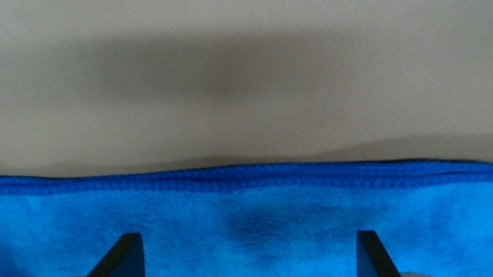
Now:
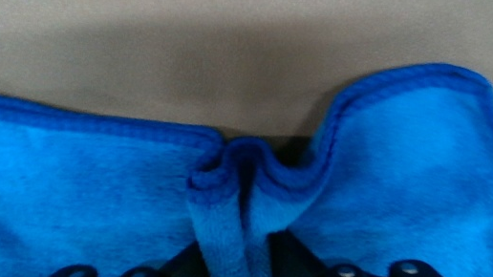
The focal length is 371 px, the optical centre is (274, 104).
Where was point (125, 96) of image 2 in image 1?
[178, 151]
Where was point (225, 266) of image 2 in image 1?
moved
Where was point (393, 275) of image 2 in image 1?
on the gripper
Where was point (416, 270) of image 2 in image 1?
on the gripper
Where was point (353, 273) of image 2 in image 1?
on the gripper
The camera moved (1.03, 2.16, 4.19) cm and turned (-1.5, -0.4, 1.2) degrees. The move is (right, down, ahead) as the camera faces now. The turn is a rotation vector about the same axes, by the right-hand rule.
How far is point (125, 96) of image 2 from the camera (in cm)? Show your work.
In image 1: (178, 151)
Lens distortion: small
Corrected for the turn = (178, 151) rotated by (1.5, 0.4, -1.2) degrees = (182, 143)
Shift in x = 182 - 125 = 57 px
Pixels from centre = 182 - 274 = -92 px
Depth = (focal length * move right - pixels from centre * move ahead) / shift = (371 * 1.03 - (-92) * 4.19) / 57 = (382.13 - (-385.48)) / 57 = 767.61 / 57 = 13.5 cm
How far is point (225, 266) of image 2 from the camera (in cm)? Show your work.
In image 1: it moved, so can't triangulate
Depth by eye ~ 12.4 cm
